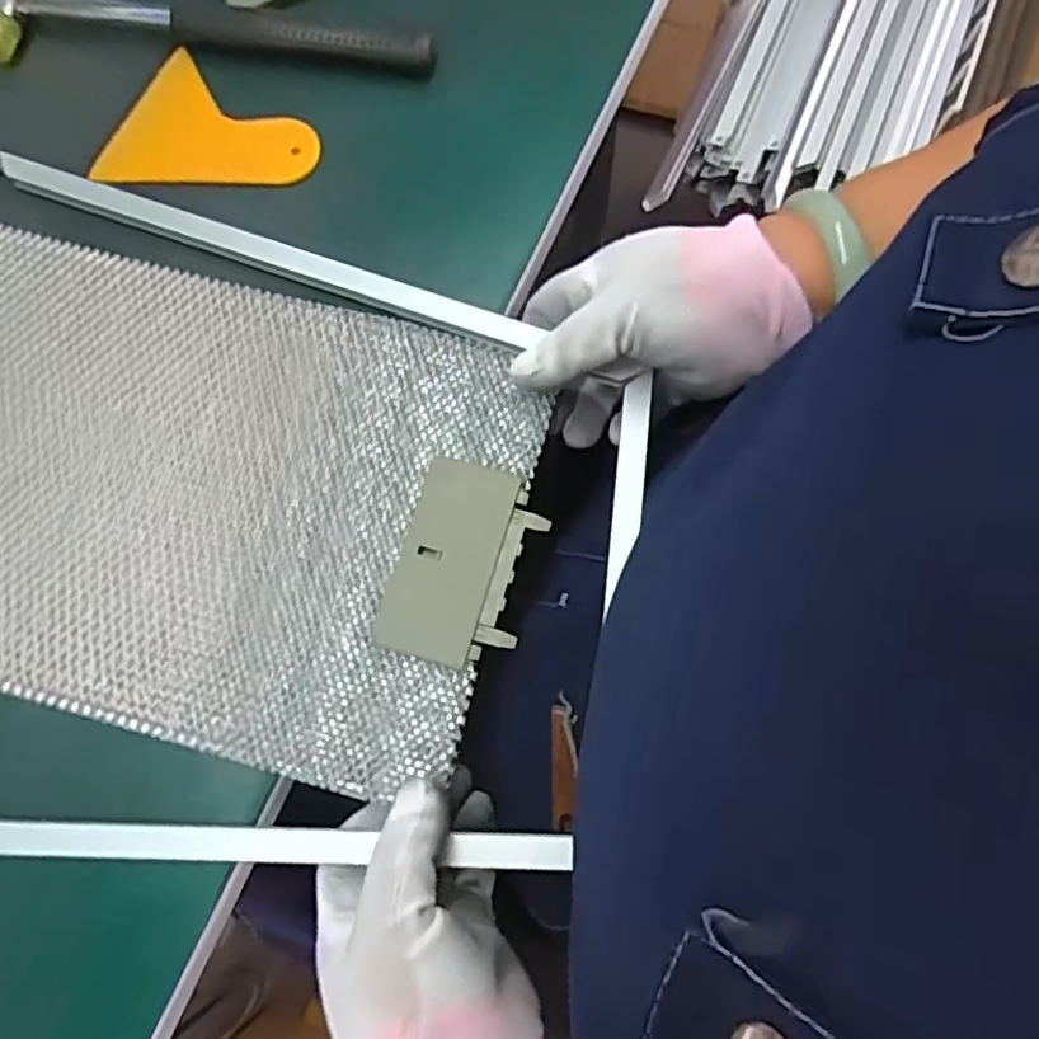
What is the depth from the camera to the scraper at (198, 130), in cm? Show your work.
Opposite edges: (99, 152), (322, 152)
Physical span across the line of sight ≈ 11.2 cm
Span in pixels = 322 − 99 = 223 px
Focal length ≈ 790 px
Distance = focal length × physical span / span in pixels = 790 × 11.2 / 223 = 39.7 cm
